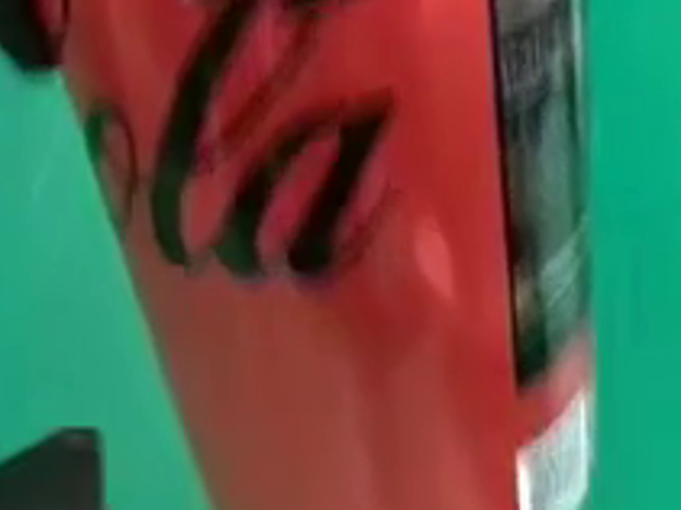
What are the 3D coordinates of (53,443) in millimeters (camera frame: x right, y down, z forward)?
(-28, 18, 100)

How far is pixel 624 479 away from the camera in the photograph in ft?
0.860

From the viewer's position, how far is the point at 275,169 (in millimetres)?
107

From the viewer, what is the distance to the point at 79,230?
0.305 meters

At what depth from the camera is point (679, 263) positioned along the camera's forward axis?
297 millimetres

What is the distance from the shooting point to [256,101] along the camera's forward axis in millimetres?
103

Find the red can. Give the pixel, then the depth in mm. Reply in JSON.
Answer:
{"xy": [324, 182], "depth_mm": 107}

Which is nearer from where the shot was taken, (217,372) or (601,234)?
(217,372)

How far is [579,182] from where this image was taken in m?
0.122

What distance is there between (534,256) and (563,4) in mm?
28

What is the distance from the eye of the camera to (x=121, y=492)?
260 millimetres

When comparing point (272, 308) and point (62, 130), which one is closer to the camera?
point (272, 308)

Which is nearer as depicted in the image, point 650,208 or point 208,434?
point 208,434

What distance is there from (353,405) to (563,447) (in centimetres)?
3.2

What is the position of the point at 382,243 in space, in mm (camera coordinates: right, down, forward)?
(4, -1, 111)

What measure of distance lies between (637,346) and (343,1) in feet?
0.683

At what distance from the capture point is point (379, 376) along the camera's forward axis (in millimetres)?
122

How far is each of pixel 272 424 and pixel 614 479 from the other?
0.156m
